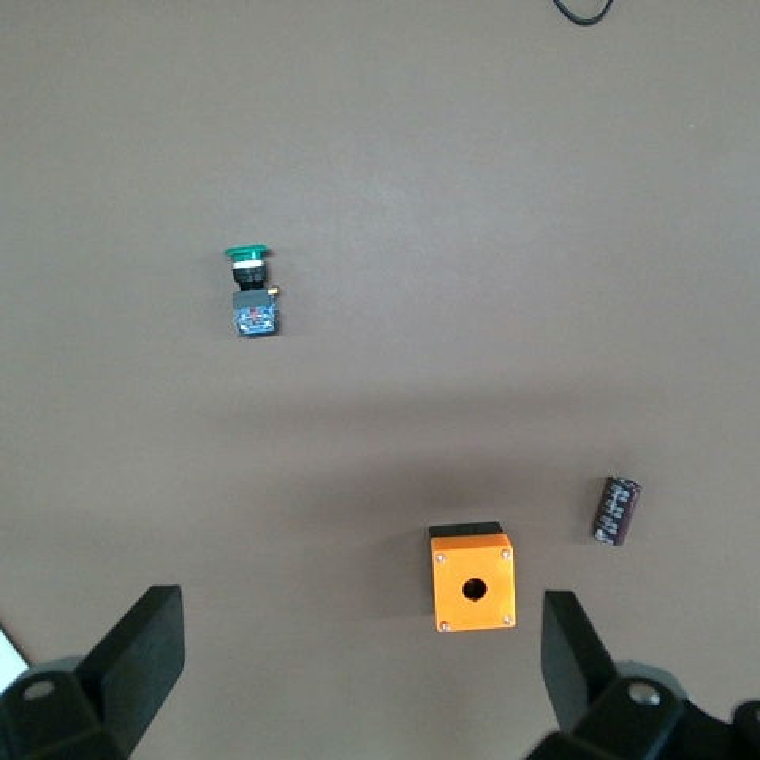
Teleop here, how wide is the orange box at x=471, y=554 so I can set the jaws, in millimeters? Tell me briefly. The width of the orange box at x=471, y=554 is 74 mm.
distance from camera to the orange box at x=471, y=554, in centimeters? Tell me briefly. From the lens, the orange box at x=471, y=554 is about 56 cm away.
